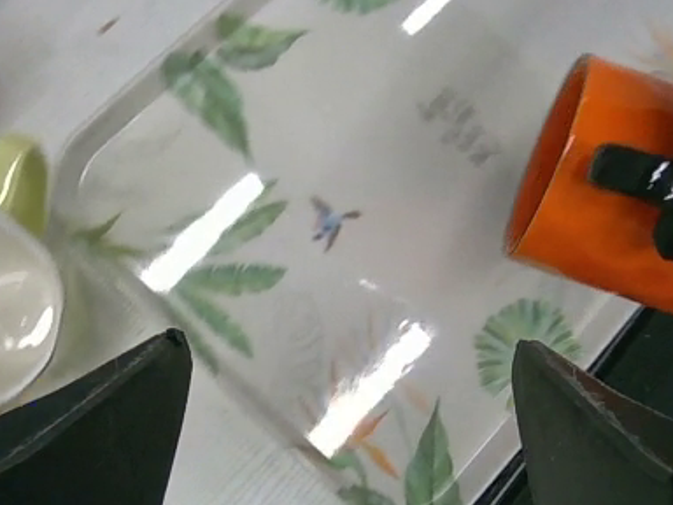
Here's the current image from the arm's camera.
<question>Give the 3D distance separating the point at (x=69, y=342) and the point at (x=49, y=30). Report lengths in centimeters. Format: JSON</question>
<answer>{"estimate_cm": 17.8}</answer>
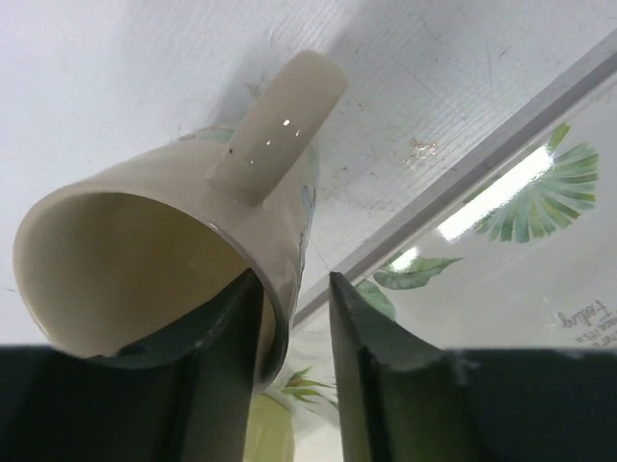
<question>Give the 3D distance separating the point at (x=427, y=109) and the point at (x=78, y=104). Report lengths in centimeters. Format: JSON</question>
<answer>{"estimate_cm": 21.4}</answer>
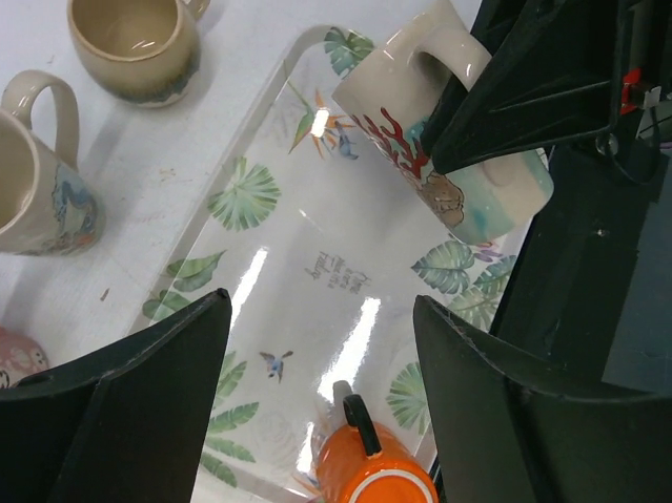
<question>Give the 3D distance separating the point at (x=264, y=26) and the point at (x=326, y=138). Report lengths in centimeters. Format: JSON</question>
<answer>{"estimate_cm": 13.8}</answer>
